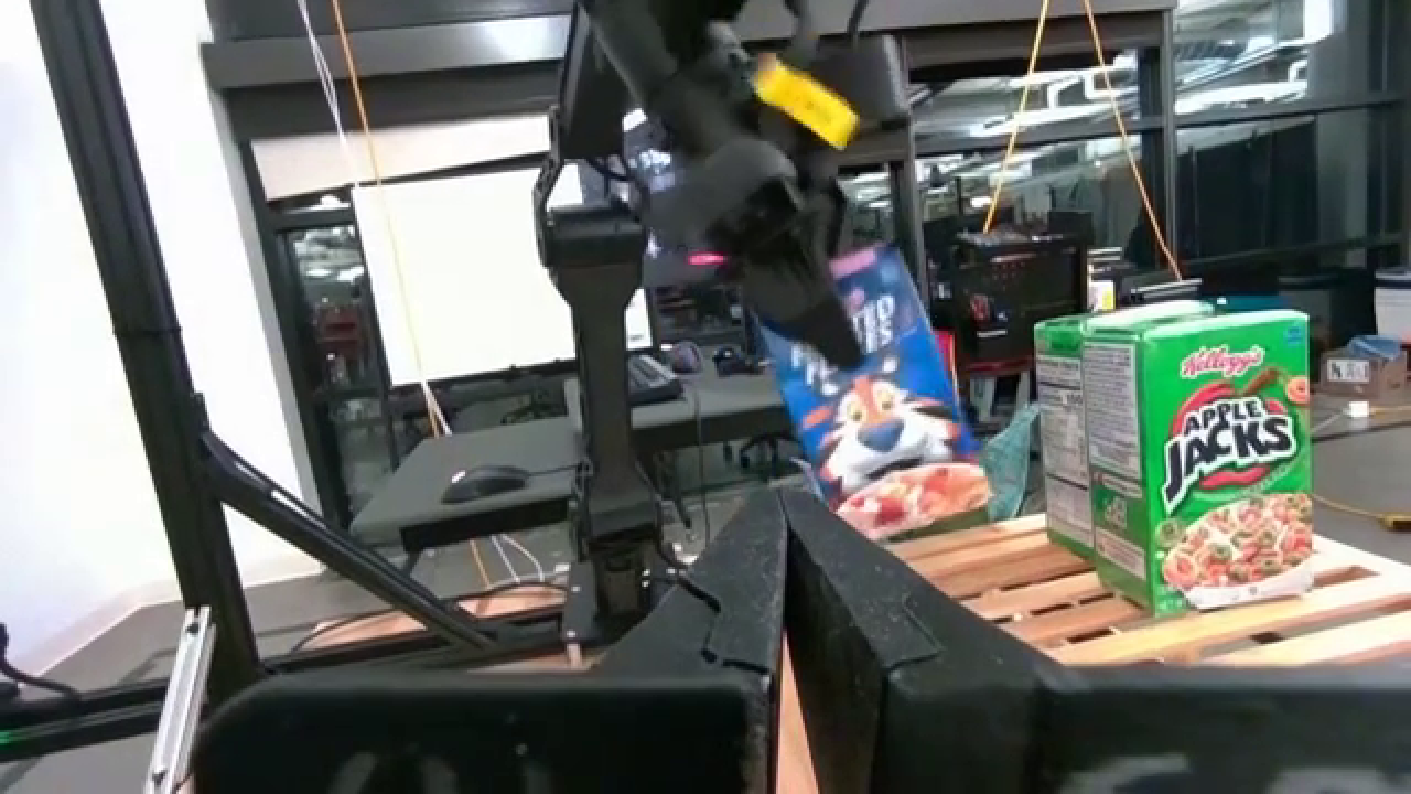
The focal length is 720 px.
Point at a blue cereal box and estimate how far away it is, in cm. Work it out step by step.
Position in the image: (878, 420)
Edge pixels: (795, 424), (948, 369)
Apparent size = √((948 − 795)² + (424 − 369)²) = 163 px
Real size ≈ 7.3 cm
Distance from the camera = focal length × real size / apparent size = 720 × 7.3 / 163 = 32.2 cm
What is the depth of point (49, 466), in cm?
253.3
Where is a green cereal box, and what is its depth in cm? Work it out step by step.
Position in the image: (1193, 382)
Edge pixels: (1192, 318), (1212, 607)
Apparent size = √((1212 − 1192)² + (607 − 318)²) = 290 px
Real size ≈ 12.5 cm
Distance from the camera = focal length × real size / apparent size = 720 × 12.5 / 290 = 31.0 cm
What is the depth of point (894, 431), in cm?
32.3
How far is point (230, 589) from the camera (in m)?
0.64
